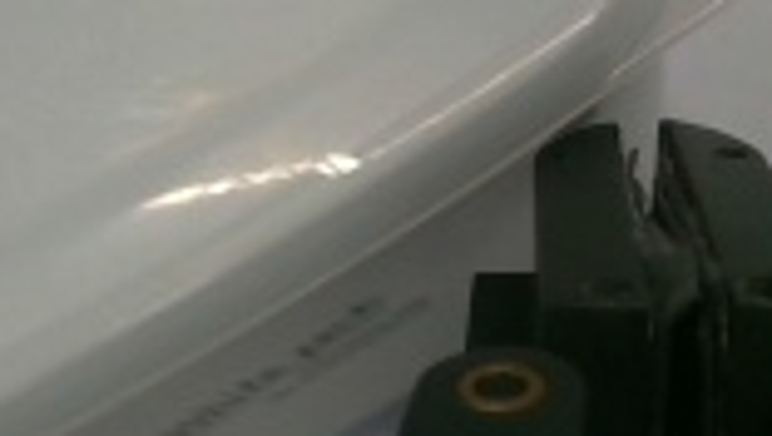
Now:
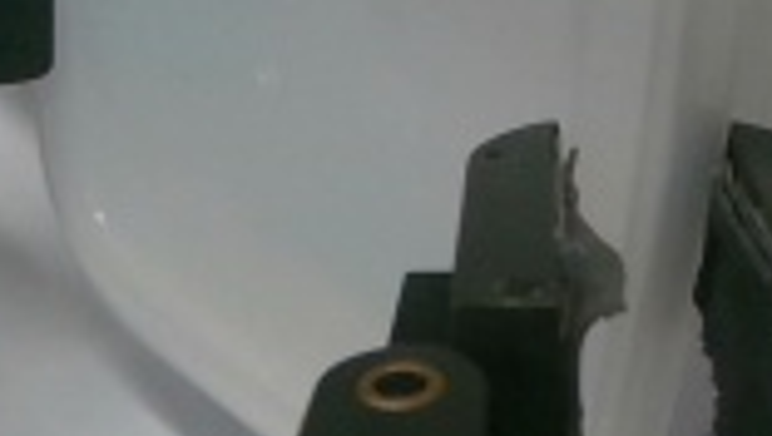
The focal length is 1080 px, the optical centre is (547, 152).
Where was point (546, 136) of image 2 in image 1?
moved
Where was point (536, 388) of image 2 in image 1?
on the gripper
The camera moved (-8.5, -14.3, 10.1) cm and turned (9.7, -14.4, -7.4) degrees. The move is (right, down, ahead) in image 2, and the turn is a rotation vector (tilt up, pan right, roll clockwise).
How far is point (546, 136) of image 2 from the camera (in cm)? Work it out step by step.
In image 1: it moved, so can't triangulate
Estimated depth ≈ 10.3 cm
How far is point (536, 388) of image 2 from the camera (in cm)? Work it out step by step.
In image 1: it moves with the camera, so can't triangulate
Estimated depth ≈ 7.3 cm
